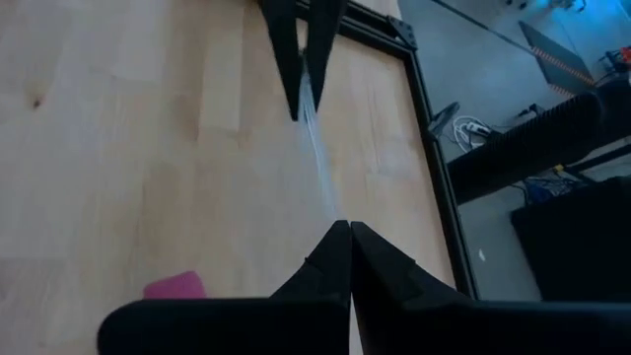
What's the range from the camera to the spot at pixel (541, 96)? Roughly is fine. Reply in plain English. Along the camera's viewing axis, the spot at pixel (541, 96) is 311 cm out.
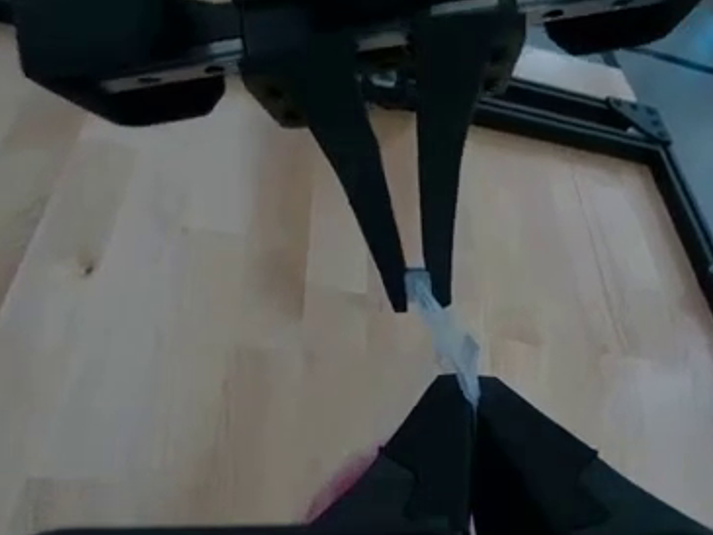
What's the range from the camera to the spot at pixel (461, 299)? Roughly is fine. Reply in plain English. Along the camera's viewing axis, the spot at pixel (461, 299) is 46 cm out.
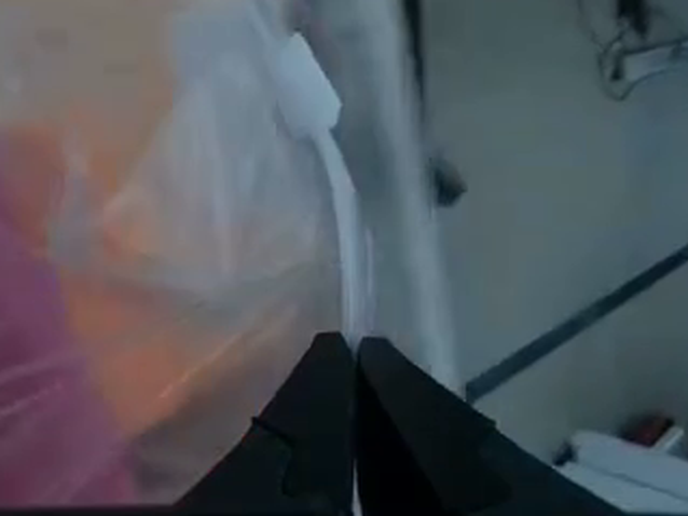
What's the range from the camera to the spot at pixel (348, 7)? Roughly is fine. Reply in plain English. Along the camera's viewing axis, the spot at pixel (348, 7) is 30 cm out.
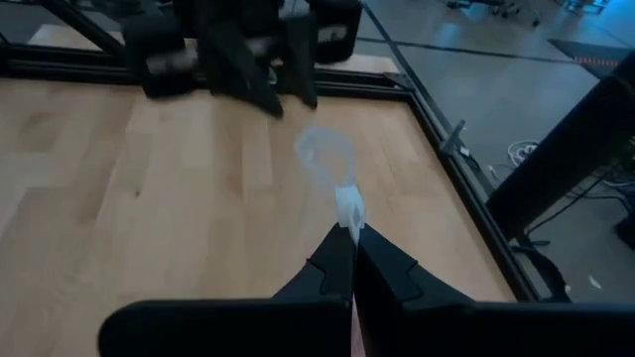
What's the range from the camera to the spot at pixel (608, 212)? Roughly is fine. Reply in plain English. Along the camera's viewing axis, the spot at pixel (608, 212) is 183 cm out.
